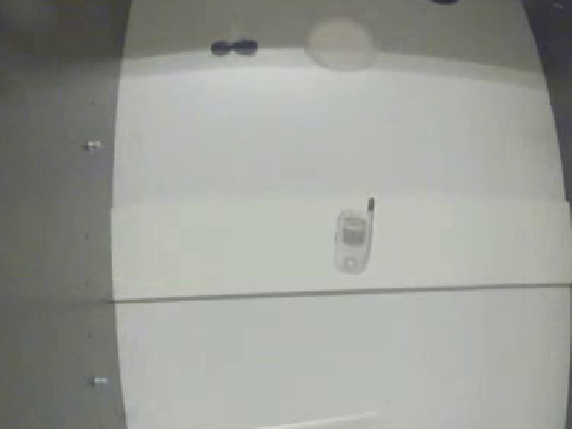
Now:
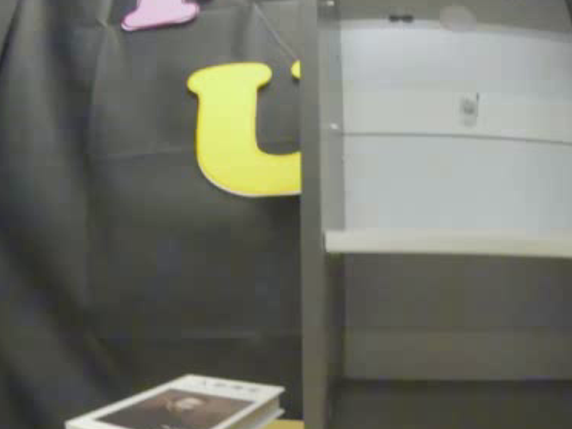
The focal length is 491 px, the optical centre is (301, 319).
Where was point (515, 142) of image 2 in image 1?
[435, 293]
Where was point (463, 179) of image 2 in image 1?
[342, 371]
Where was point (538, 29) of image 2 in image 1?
[484, 64]
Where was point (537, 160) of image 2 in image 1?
[476, 320]
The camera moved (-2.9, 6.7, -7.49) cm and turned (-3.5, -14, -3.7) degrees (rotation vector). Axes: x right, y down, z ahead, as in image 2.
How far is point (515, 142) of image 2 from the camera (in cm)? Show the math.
Same point in image 1: (435, 293)
Lens distortion: too large to triangulate
Estimated depth ≈ 16.5 cm
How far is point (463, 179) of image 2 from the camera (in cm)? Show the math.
Same point in image 1: (342, 371)
Lens distortion: too large to triangulate
Estimated depth ≈ 17.0 cm
